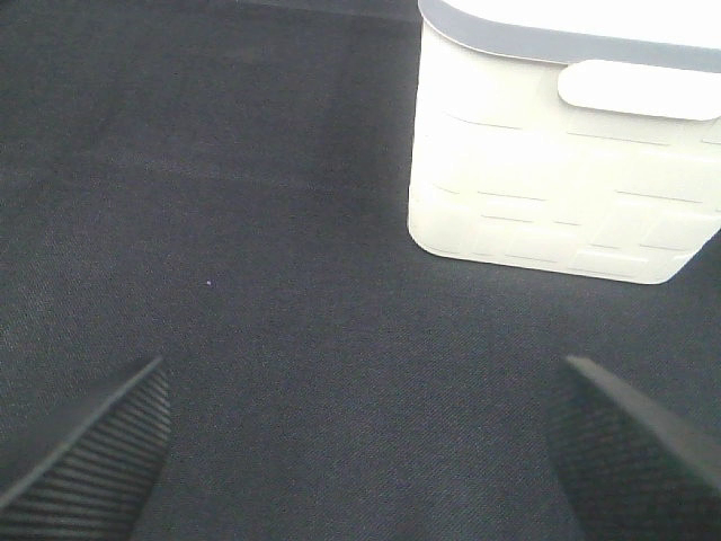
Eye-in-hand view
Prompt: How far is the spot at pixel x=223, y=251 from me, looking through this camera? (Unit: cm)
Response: 44.9 centimeters

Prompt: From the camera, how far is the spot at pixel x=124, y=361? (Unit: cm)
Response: 38.6 centimeters

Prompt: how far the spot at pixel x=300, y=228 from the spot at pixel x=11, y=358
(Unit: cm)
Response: 22.3 centimeters

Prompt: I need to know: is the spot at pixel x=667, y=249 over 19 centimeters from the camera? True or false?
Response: true

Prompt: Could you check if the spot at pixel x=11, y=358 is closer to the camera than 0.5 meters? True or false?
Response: true

